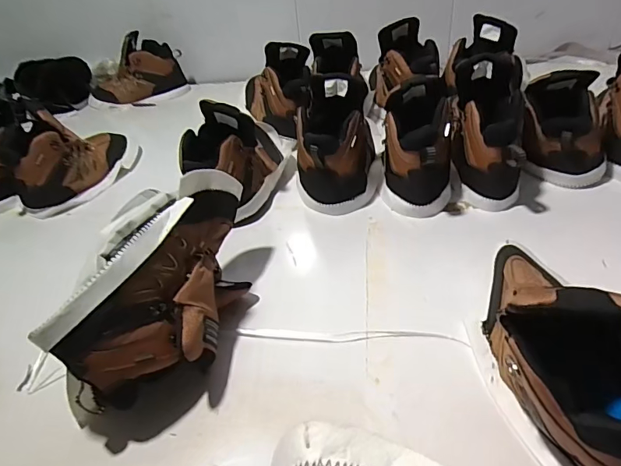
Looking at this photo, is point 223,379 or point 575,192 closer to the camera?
point 223,379

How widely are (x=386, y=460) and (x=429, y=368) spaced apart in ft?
0.804

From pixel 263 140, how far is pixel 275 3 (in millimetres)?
700

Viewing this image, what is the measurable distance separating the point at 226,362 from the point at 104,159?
0.605 metres

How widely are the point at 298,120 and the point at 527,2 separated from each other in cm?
80.0

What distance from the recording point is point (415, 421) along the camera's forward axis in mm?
448

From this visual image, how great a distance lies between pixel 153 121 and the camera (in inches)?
48.52

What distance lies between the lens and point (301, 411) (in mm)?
461

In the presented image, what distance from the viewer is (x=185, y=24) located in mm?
1252

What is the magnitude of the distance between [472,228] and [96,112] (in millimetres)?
1095

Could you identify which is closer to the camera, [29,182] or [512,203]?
[512,203]

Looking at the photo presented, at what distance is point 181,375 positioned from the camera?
49.3 centimetres

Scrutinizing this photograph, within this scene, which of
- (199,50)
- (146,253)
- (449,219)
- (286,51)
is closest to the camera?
(146,253)

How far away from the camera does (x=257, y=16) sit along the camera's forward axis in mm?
1351

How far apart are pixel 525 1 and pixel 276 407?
3.822 feet

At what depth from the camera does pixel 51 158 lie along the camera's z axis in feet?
2.602

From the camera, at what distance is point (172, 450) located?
449mm

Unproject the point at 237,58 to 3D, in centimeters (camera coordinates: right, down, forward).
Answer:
(-22.7, -53.6, 136.3)

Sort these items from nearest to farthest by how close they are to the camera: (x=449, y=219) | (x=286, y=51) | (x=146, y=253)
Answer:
(x=146, y=253)
(x=449, y=219)
(x=286, y=51)

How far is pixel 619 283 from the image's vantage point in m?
0.553

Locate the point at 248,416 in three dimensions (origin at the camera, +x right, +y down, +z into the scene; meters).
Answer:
(-0.065, 0.193, 0.465)

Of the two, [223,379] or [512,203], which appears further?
[512,203]

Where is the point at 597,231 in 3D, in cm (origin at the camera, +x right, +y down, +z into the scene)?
(40.1, -0.1, 62.8)
